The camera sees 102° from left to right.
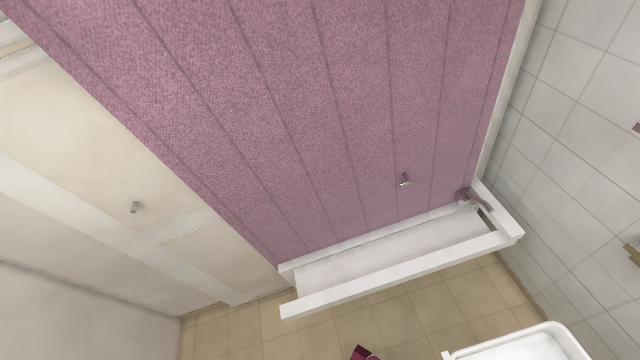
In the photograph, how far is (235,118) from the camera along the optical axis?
3.088 ft

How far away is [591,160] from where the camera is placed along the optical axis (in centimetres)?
104.5

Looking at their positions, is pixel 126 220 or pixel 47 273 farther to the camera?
pixel 47 273

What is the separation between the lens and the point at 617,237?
105.3 cm

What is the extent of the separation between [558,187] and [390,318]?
1.367 metres

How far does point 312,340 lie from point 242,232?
114.4 cm

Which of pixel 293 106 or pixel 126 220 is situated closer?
pixel 293 106

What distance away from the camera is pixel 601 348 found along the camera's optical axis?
1.337 metres

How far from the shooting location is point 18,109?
797 mm

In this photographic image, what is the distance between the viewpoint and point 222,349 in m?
2.126

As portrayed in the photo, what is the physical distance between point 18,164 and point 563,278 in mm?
2502

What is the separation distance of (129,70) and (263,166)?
0.551m

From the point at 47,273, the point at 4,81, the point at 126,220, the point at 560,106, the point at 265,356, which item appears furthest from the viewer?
the point at 265,356

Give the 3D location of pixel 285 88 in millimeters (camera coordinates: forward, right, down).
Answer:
(904, -119, -315)

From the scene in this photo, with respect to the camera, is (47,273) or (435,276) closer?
(47,273)

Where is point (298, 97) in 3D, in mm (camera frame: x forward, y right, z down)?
(940, -77, -295)

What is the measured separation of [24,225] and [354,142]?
5.091 feet

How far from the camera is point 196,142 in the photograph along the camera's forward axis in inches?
38.37

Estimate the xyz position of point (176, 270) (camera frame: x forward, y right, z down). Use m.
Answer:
(1.661, -0.907, 0.572)

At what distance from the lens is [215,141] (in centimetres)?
99.1

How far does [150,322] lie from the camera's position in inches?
80.62

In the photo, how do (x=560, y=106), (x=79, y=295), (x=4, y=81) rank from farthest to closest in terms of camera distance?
(x=79, y=295)
(x=560, y=106)
(x=4, y=81)

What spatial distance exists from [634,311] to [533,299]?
0.707 m
